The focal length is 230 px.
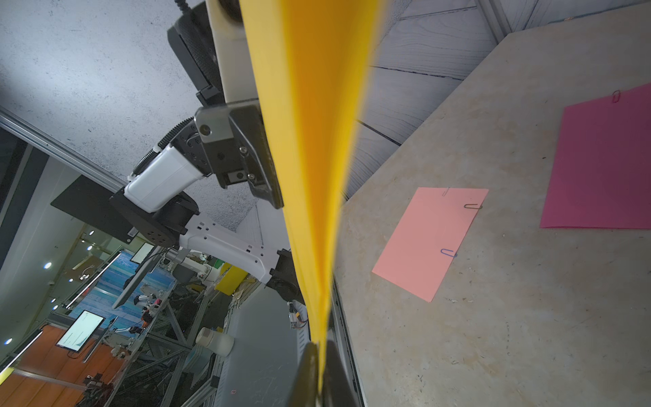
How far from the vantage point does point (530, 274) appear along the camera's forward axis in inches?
10.86

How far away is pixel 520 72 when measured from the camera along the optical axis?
18.19 inches

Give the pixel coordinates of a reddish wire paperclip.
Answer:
(615,96)

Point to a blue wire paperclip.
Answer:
[448,252]

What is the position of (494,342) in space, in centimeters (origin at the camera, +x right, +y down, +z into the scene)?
(20.3, 13.7, 26.7)

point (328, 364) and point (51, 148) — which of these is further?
point (51, 148)

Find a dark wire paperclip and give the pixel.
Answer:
(472, 206)

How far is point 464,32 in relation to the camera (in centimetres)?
57.9

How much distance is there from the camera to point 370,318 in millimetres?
414

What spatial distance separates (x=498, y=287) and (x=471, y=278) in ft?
0.11

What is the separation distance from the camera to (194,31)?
0.19 m

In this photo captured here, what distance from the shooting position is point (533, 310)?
0.26 meters

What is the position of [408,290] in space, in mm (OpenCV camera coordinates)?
(147, 117, 388)

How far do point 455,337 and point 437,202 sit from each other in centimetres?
22.7

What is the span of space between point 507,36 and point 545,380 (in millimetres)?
688

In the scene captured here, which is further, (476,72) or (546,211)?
(476,72)

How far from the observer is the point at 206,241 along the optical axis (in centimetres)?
44.6

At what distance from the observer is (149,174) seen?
0.34 meters

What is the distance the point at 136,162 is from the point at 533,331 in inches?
34.87

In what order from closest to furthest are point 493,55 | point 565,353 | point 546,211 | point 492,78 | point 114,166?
point 565,353
point 546,211
point 492,78
point 493,55
point 114,166

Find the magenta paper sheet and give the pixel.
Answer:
[602,166]
